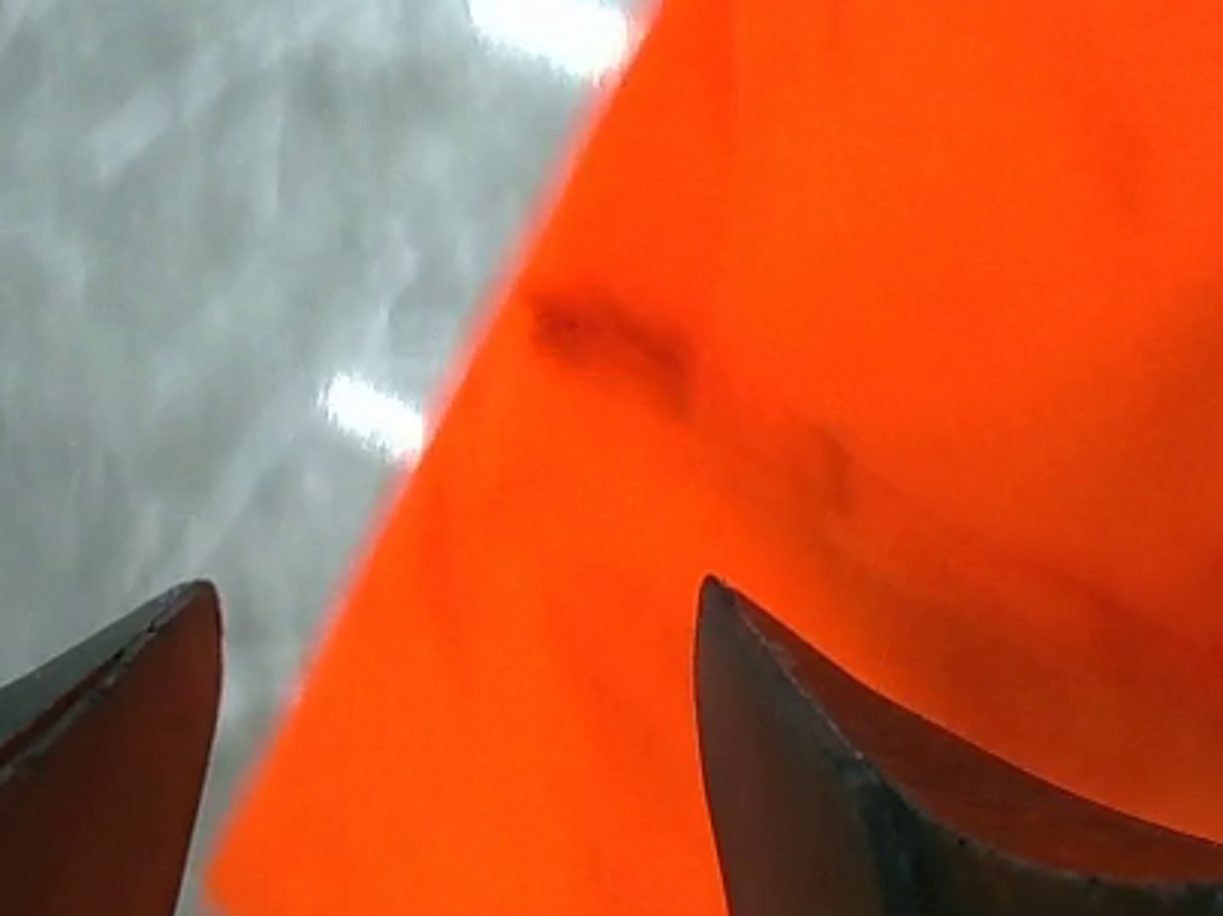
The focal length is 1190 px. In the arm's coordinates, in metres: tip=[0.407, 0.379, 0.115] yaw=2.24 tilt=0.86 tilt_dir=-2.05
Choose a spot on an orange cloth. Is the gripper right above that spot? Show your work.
Orange cloth: at (968, 305)
Where the gripper would land: (654, 525)
Offset right in the image ≈ 0.054 m
Offset up in the image ≈ 0.040 m
Image right, in the arm's axes = (cos(yaw), sin(yaw)) = (cos(2.24), sin(2.24)) = (-0.620, 0.784)
Image up, in the arm's axes = (-sin(yaw), cos(yaw)) = (-0.784, -0.620)
Move = offset right × image right + offset up × image up = 0.054 × (-0.620, 0.784) + 0.040 × (-0.784, -0.620) = (-0.065, 0.018) m
Goal = tip + move = (0.407, 0.379) + (-0.065, 0.018) = (0.342, 0.397) m
Distance to move = √((-0.065)² + 0.018²) = 0.067 m
Lined up (within 0.02 m)? 0.067 ≥ 0.02, so no
